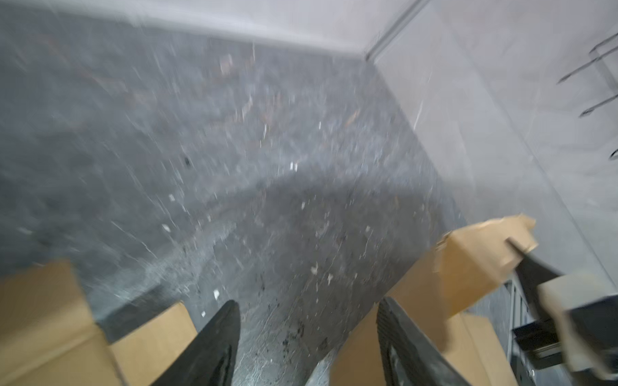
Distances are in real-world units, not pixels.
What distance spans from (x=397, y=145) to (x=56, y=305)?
561 millimetres

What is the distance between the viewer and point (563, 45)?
1.488 ft

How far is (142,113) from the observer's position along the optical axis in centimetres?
22.3

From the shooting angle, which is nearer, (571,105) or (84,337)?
(84,337)

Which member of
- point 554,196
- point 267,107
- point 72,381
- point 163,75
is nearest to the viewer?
point 72,381

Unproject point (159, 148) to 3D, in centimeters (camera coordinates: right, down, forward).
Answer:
(-14.5, -4.0, 22.1)

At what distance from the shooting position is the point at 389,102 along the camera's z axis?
0.609 meters

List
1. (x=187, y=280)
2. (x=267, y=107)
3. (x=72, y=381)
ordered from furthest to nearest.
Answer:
(x=267, y=107) > (x=187, y=280) > (x=72, y=381)

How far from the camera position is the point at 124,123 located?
210mm

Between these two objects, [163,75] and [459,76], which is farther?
[459,76]

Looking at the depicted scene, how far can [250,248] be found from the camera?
23.9cm

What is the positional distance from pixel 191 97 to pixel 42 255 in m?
0.182

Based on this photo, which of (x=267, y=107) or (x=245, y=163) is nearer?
(x=245, y=163)

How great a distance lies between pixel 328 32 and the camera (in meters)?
0.507

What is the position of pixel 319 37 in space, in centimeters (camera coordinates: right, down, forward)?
(2.3, -32.3, 49.6)

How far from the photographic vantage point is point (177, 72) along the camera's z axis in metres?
0.262

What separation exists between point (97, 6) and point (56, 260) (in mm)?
248

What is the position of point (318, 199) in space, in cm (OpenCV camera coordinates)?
(1.3, 0.7, 32.1)

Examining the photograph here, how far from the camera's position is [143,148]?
0.212m

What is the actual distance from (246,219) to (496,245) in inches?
10.19

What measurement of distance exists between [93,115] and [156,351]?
0.188 metres

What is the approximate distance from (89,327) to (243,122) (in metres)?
0.224

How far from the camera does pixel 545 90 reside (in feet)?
1.607
